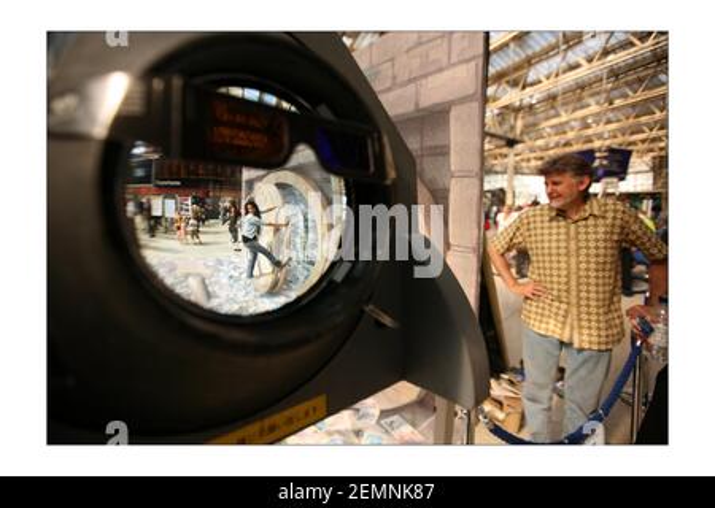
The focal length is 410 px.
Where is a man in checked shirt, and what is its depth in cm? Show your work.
Pixel: (572, 289)
Edges: (544, 442), (585, 162)
Apparent span = sqrt((585 - 544)^2 + (442 - 162)^2) = 283 px
True span: about 124.9 cm
Depth = focal length * true span / apparent span = 410 * 124.9 / 283 = 181.0 cm
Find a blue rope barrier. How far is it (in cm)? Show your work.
Pixel: (587, 423)
Edges: (504, 442), (642, 348)
Apparent span = sqrt((642 - 504)^2 + (442 - 348)^2) = 167 px
True span: about 75.7 cm
Depth = focal length * true span / apparent span = 410 * 75.7 / 167 = 185.9 cm
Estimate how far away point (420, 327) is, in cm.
149.4
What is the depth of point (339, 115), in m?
1.210
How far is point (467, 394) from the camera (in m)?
1.437
